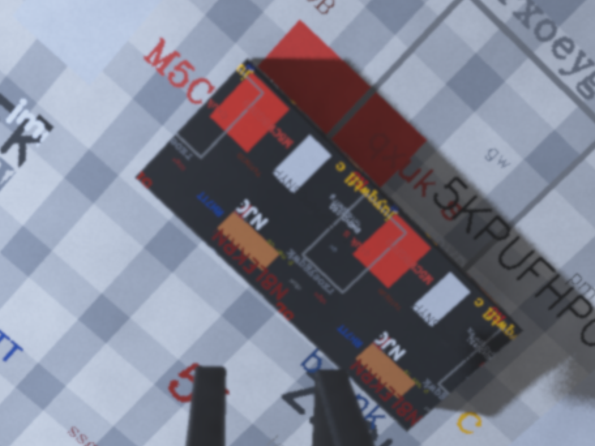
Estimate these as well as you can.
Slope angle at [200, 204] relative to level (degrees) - 0 deg
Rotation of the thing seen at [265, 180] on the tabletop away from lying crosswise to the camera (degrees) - 45 deg
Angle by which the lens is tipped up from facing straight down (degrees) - 13 deg
